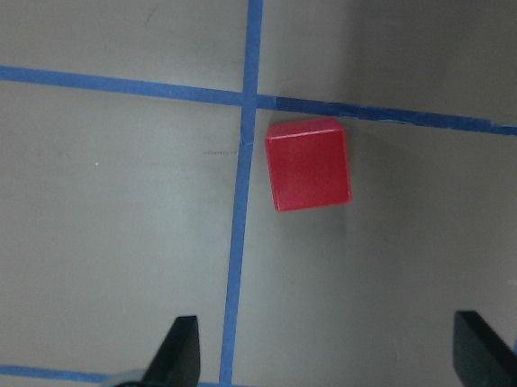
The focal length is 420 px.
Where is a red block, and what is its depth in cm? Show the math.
Position in the image: (304, 150)
Opposite edges: (268, 169), (347, 159)
Size in pixels = √((347 - 268)² + (169 - 159)²) = 80 px
Real size ≈ 4.9 cm
Depth = focal length × real size / size in pixels = 420 × 4.9 / 80 = 25.7 cm
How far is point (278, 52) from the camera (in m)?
0.288
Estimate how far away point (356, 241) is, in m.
0.323
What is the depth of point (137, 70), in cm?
28.9
